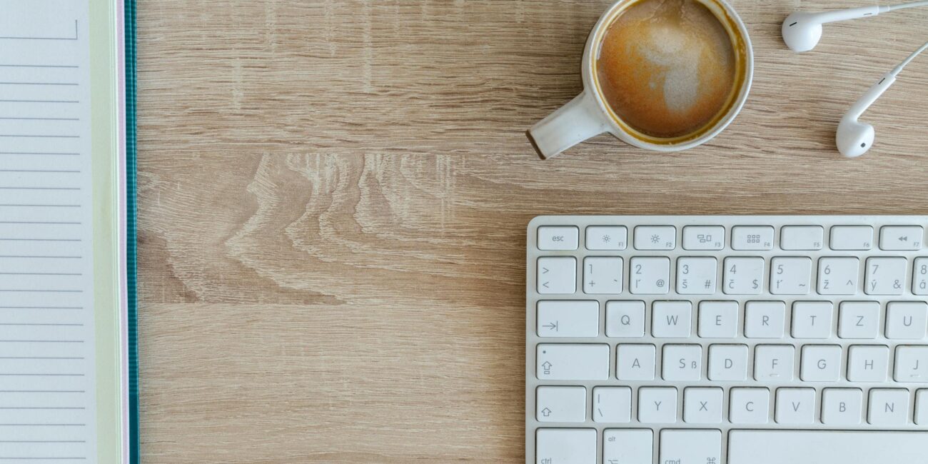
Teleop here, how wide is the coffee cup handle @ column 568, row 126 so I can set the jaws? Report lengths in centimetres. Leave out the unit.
1.4

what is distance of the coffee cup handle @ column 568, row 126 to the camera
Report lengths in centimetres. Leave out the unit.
28.0

